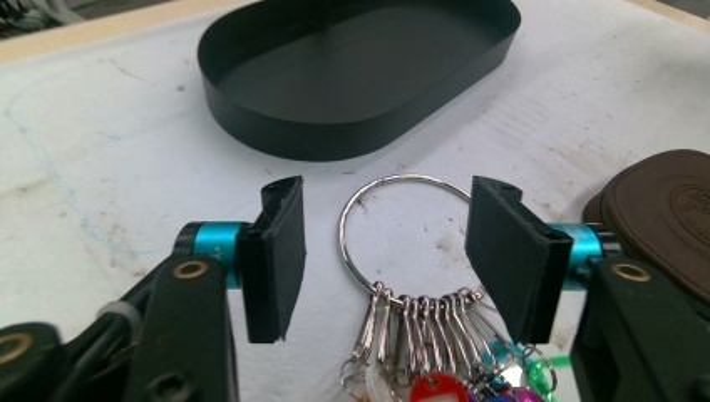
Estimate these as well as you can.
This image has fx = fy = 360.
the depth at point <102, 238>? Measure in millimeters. 177
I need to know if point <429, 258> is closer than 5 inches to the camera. No
